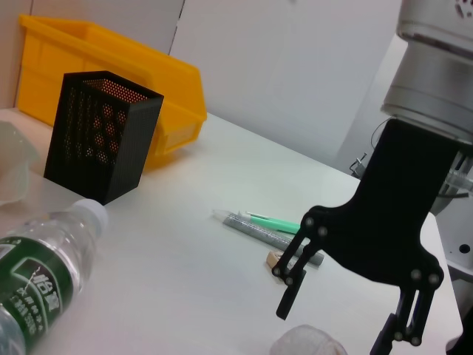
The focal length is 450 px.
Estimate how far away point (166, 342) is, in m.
0.31
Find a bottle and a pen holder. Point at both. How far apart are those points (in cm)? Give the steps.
Bottle: at (41, 278), depth ≈ 24.5 cm
Pen holder: at (100, 137), depth ≈ 42.5 cm
Offset in the image plane ≈ 9.5 cm
Depth offset = 42.5 - 24.5 = 18.0 cm
Total distance = √(offset in the image plane² + depth offset²) = √(9.5² + 18.0²) = 20.4 cm
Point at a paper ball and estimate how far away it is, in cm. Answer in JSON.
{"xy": [310, 341], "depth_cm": 33.5}
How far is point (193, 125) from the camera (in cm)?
61.4
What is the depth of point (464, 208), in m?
2.02
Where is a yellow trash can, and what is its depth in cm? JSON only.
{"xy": [164, 80], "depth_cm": 63.8}
